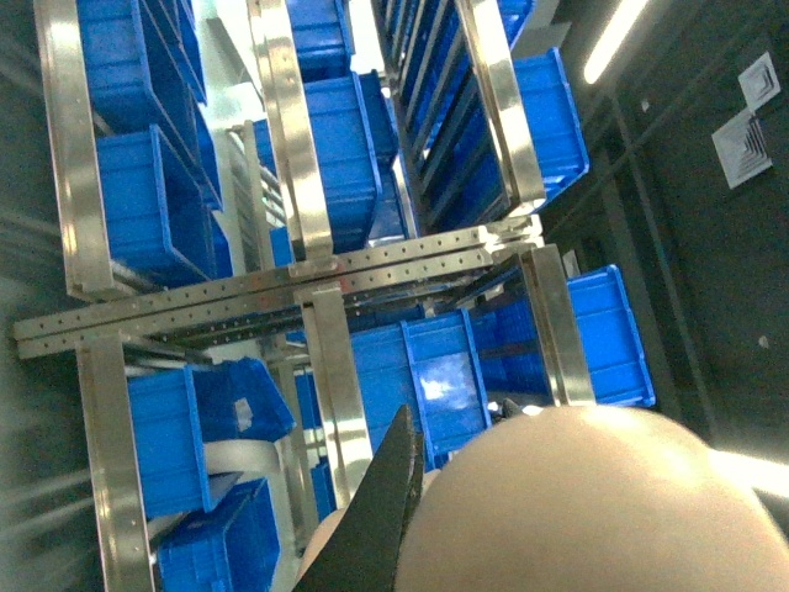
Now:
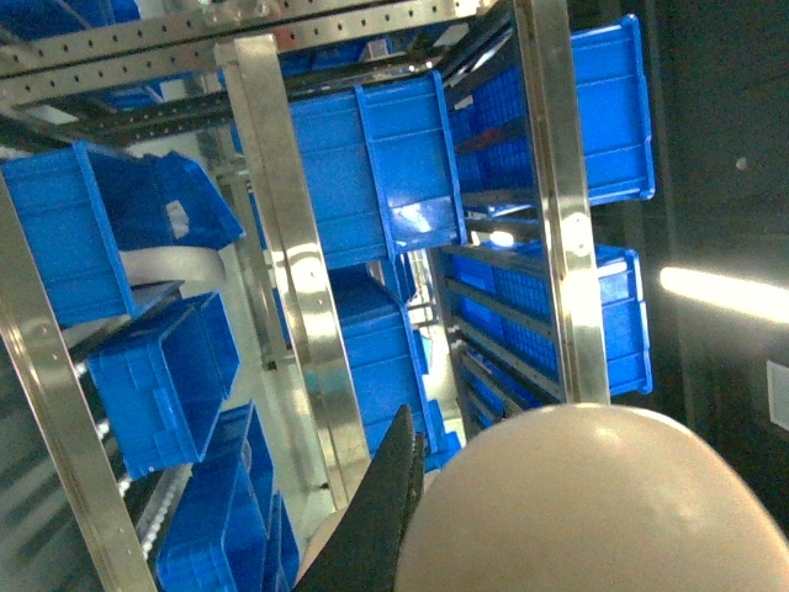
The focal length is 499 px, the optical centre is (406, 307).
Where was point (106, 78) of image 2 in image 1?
[212, 315]
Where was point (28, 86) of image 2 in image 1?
[155, 321]
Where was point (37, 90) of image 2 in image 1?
[161, 324]
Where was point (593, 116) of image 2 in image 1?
[593, 339]
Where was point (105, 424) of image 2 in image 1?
out of view
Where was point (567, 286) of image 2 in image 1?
hidden
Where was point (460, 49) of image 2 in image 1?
[482, 282]
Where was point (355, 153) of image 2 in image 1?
[400, 372]
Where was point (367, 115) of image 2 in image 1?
[411, 343]
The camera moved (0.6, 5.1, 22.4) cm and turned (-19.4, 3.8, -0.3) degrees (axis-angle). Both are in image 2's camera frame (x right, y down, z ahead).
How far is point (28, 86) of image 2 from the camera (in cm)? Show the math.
Same point in image 1: (155, 321)
Lens distortion: small
With the camera's turn undone = (155, 321) rotated by (19.4, -3.8, 0.3) degrees = (98, 142)
Parallax in x = 98 - 28 = 70 px
Pixels from centre = 98 - 406 = -308 px
Depth = (focal length × move right - pixels from centre × move ahead) / parallax = (499 × 0.6 - (-308) × 22.4) / 70 = (299.4 - (-6899.2)) / 70 = 7198.6 / 70 = 102.8 cm
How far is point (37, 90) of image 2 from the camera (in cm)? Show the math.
Same point in image 1: (161, 324)
Lens distortion: small
With the camera's turn undone = (161, 324) rotated by (19.4, -3.8, 0.3) degrees = (105, 146)
Parallax in x = 105 - 37 = 68 px
Pixels from centre = 105 - 406 = -301 px
Depth = (focal length × move right - pixels from centre × move ahead) / parallax = (499 × 0.6 - (-301) × 22.4) / 68 = (299.4 - (-6742.4)) / 68 = 7041.8 / 68 = 103.6 cm
